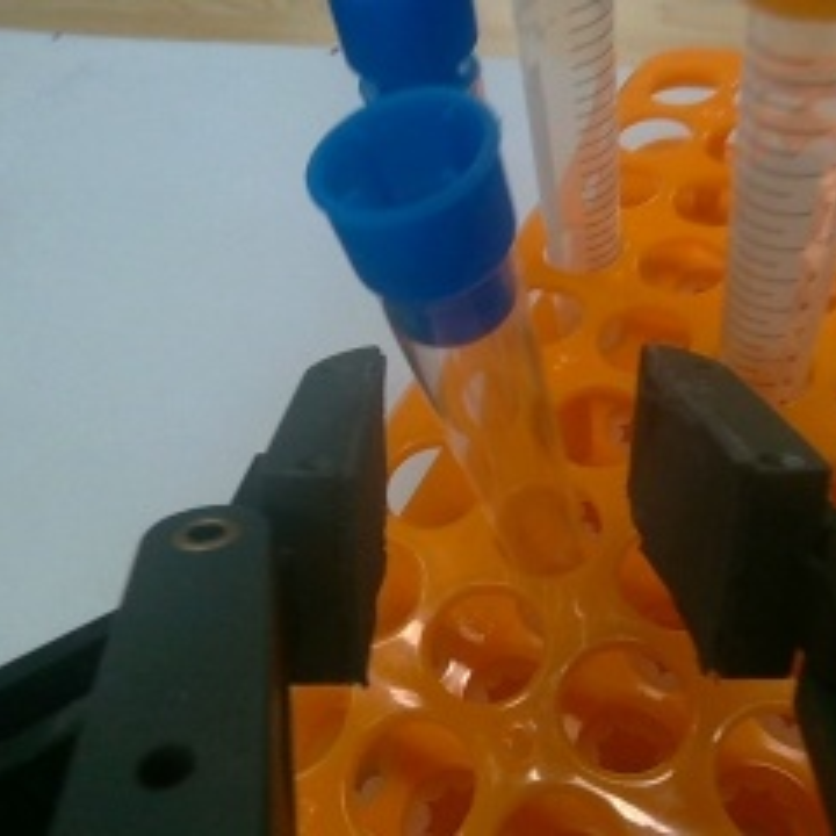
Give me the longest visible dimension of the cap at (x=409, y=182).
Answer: 2.2 cm
